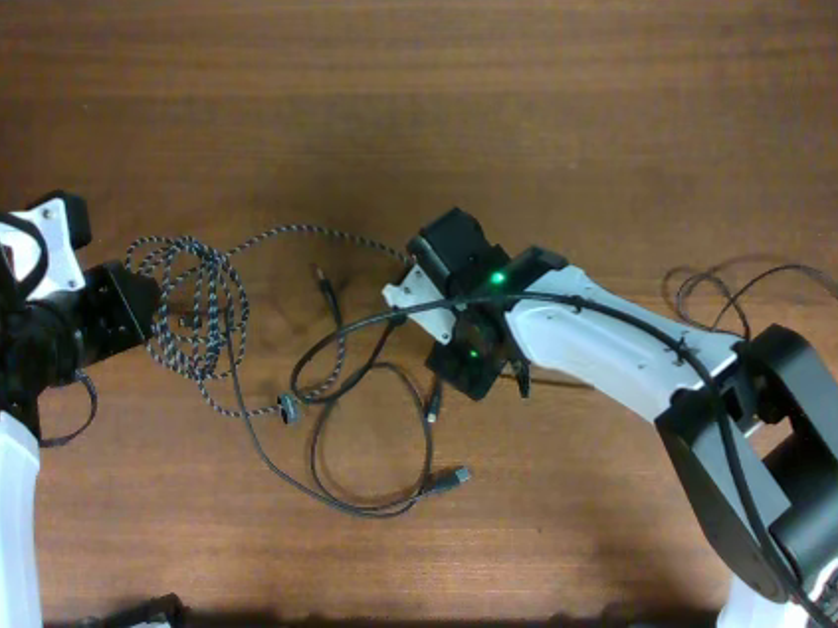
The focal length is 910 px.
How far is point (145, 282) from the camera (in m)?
0.750
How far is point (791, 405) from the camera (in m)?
0.518
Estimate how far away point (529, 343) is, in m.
0.639
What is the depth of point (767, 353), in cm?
48.4
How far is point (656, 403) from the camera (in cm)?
51.3
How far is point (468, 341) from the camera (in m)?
0.790
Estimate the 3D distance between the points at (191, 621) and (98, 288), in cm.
27.0
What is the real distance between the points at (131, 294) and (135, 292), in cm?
0.4
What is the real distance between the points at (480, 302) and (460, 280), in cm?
5.5
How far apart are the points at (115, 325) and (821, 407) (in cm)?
47.5
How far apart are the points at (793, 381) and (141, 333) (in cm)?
44.0
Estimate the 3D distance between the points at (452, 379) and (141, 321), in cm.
29.1
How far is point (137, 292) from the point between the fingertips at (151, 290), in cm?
1.3
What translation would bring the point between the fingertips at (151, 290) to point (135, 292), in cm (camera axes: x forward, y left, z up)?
-1.2, 1.0, -0.1
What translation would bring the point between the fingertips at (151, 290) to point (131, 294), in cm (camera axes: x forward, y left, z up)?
-1.5, 1.2, -0.3
